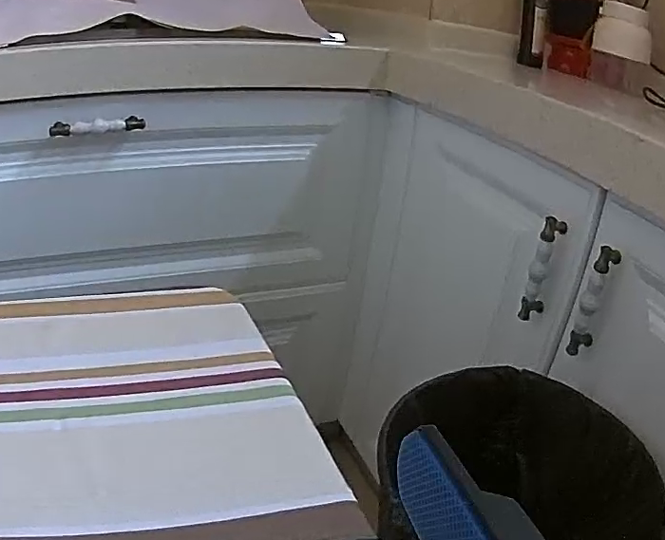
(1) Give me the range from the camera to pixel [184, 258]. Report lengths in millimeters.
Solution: I'd estimate 807 millimeters.
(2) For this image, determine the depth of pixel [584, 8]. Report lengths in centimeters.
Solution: About 89.1 centimeters.
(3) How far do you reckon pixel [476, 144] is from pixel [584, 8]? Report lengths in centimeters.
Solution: Estimated: 46.4 centimeters.
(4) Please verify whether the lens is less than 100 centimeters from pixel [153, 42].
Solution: Yes
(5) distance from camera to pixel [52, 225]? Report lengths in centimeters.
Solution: 69.1 centimeters, roughly.
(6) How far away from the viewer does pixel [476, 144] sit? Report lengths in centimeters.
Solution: Around 68.9 centimeters.
